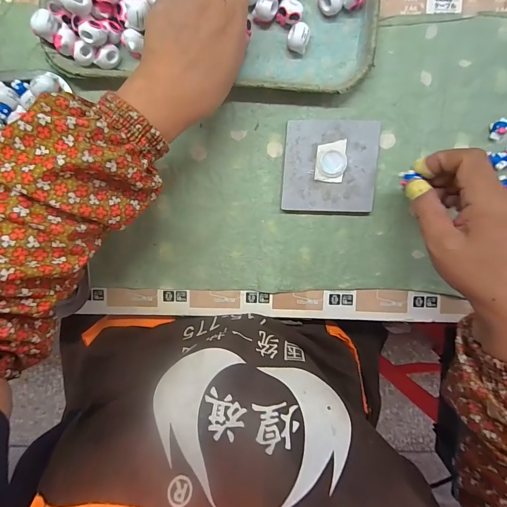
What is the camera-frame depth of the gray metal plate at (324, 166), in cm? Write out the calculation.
Edges: (283, 166), (376, 166)
True size parallel to the image plane: about 10.1 cm
Apparent size = 376 - 283 = 93 px
Focal length: about 310 px
Distance from the camera = focal length * true size / apparent size = 310 * 10.1 / 93 = 33.7 cm
